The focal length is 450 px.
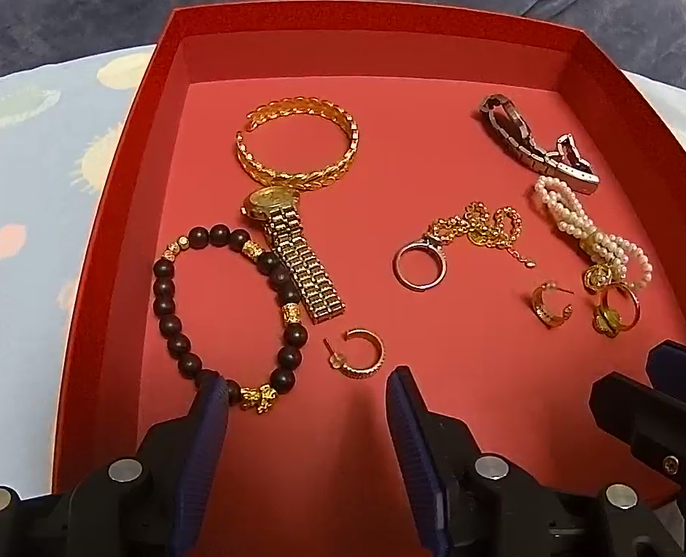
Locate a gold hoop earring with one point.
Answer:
(356, 355)

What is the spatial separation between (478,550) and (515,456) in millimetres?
80

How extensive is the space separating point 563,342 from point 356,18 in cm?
18.9

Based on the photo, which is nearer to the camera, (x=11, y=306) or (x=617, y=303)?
(x=11, y=306)

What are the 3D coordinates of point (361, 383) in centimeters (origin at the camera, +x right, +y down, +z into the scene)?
(0.6, 3.5, 14.7)

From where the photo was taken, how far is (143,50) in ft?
0.855

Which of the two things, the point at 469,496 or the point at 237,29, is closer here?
the point at 469,496

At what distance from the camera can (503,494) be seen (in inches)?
2.73

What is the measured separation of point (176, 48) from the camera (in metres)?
0.201

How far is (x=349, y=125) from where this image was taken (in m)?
0.210

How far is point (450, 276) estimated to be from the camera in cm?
17.3

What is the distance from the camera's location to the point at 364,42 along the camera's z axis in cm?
22.7

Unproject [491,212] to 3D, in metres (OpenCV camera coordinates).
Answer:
(0.067, -0.029, 0.194)

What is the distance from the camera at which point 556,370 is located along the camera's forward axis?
0.506ft

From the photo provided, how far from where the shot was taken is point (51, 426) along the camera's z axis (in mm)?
127

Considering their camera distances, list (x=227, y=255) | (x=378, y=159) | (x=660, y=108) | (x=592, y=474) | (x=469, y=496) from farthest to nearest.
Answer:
1. (x=660, y=108)
2. (x=378, y=159)
3. (x=227, y=255)
4. (x=592, y=474)
5. (x=469, y=496)

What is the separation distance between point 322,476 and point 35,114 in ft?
0.856

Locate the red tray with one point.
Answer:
(116, 249)

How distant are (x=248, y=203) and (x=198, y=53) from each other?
0.113 meters

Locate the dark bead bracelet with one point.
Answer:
[225, 315]
